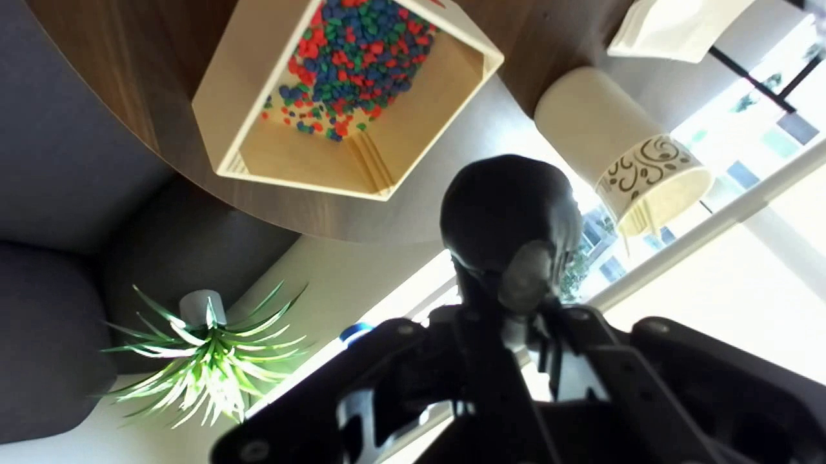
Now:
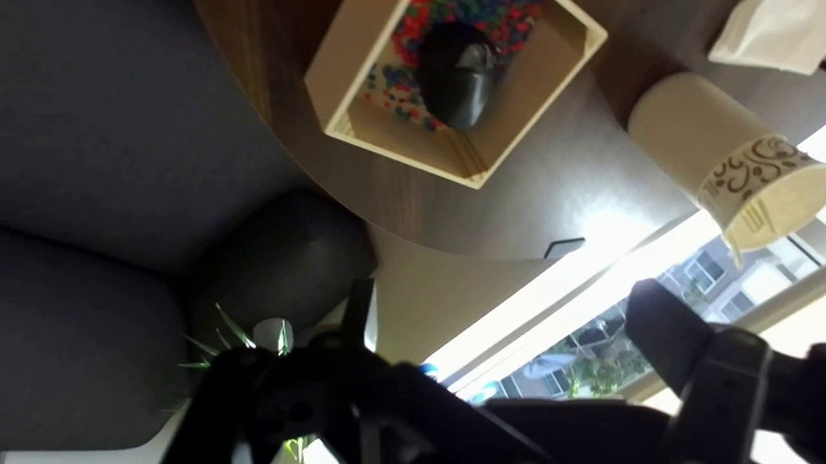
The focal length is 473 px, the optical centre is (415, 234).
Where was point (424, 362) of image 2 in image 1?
[358, 321]
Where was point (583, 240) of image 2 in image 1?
hidden
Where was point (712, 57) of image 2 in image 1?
[611, 51]
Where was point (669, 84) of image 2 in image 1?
[571, 79]
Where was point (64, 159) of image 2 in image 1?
out of view
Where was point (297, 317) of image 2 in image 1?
[225, 287]
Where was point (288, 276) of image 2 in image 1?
[210, 249]
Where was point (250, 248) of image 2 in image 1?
[166, 222]
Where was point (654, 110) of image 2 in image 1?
[557, 105]
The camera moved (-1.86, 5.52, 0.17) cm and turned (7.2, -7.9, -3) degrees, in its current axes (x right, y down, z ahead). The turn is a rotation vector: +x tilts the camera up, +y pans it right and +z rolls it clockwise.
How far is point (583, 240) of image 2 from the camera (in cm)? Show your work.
In image 1: hidden, so can't triangulate
Estimated depth: about 60.5 cm
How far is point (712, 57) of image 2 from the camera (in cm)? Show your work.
In image 1: (611, 51)
Lens distortion: small
Without the rotation = (611, 51) rotated by (-7.2, 7.9, 3) degrees = (691, 119)
Parallax in y = 119 - 57 = 62 px
Pixels from centre = 119 - 234 = -115 px
Depth = (focal length * move down - pixels from centre * move ahead) / parallax = (473 * 5.52 - (-115) * 0.17) / 62 = (2610.96 - (-19.55)) / 62 = 2630.51 / 62 = 42.4 cm
